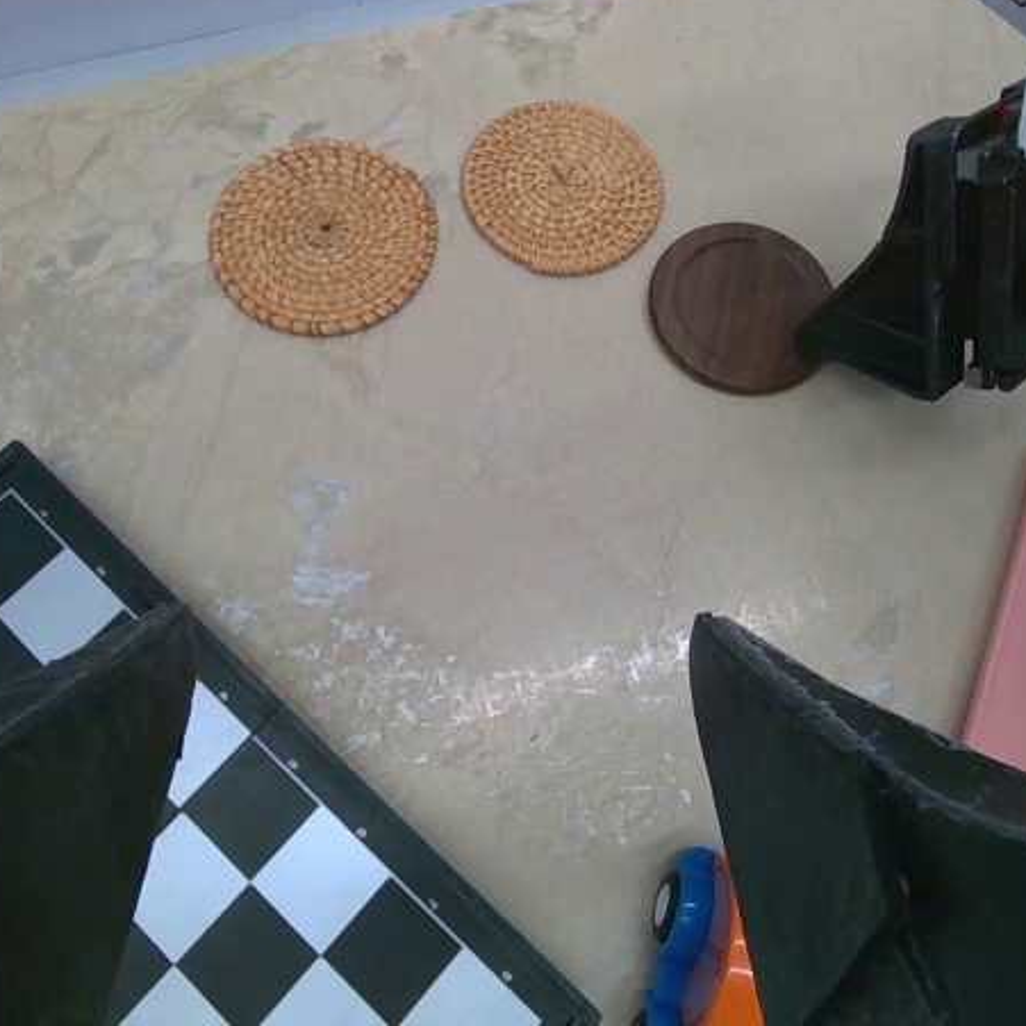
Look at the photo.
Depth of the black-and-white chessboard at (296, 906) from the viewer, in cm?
I'd estimate 31 cm.
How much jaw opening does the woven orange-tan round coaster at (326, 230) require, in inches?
Best guess: 4 in.
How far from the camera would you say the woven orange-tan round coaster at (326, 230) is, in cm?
Estimated at 42 cm.
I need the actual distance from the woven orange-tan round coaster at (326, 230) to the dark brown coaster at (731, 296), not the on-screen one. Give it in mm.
Close to 194 mm.
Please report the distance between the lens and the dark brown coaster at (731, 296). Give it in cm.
The depth is 42 cm.
